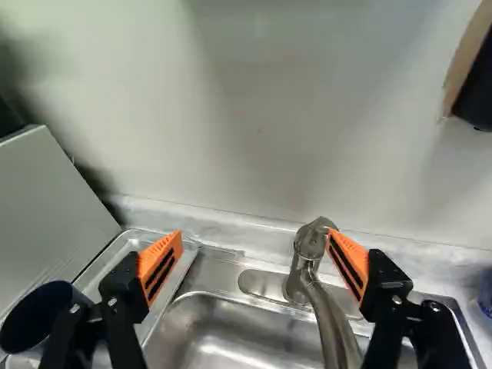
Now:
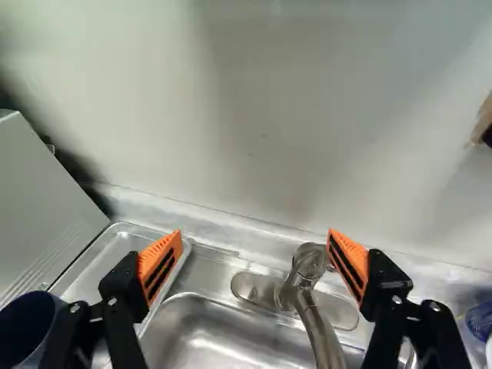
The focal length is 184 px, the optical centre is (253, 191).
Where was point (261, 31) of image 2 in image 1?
[250, 43]
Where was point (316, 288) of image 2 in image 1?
[322, 281]
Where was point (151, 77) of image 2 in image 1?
[160, 90]
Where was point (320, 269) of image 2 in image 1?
[319, 246]
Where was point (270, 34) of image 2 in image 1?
[257, 45]
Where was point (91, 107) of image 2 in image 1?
[108, 121]
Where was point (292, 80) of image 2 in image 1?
[279, 80]
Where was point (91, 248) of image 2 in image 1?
[102, 255]
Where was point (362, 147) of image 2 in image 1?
[346, 133]
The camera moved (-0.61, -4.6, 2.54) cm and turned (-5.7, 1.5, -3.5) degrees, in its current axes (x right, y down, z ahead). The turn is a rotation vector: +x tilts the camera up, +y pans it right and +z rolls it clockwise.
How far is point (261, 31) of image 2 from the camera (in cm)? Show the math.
Same point in image 1: (250, 43)
Lens distortion: small
Corrected for the turn = (250, 43) rotated by (5.7, -1.5, 3.5) degrees = (255, 10)
Disparity in y = 10 - 31 = -21 px
Pixels from centre = 10 - 191 = -181 px
Depth = (focal length · move down - pixels from centre · move ahead) / disparity = (184 · (-4.6) - (-181) · 2.54) / (-21) = (-846.4 - (-459.74)) / (-21) = -386.66 / (-21) = 18.4 cm
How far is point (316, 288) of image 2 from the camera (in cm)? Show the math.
Same point in image 1: (322, 281)
Lens distortion: small
Corrected for the turn = (322, 281) rotated by (5.7, -1.5, 3.5) degrees = (309, 262)
Disparity in y = 262 - 288 = -26 px
Pixels from centre = 262 - 191 = 71 px
Depth = (focal length · move down - pixels from centre · move ahead) / disparity = (184 · (-4.6) - 71 · 2.54) / (-26) = (-846.4 - 180.34) / (-26) = -1026.74 / (-26) = 39.5 cm
